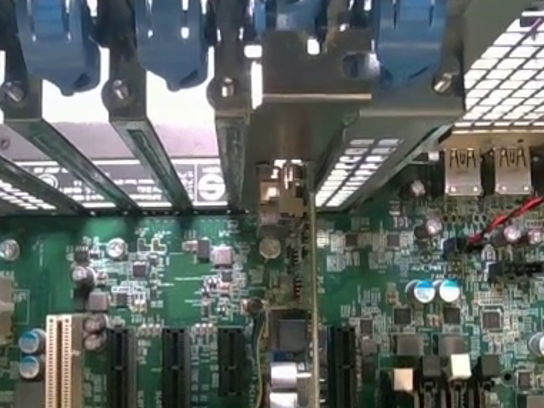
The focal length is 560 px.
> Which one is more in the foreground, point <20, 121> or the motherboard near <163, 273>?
Point <20, 121>
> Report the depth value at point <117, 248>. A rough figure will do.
~21 cm
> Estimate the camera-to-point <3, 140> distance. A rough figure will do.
~13 cm
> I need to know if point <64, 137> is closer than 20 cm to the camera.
Yep
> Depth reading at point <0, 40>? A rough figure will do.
~11 cm
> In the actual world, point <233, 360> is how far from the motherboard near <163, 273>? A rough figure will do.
~4 cm
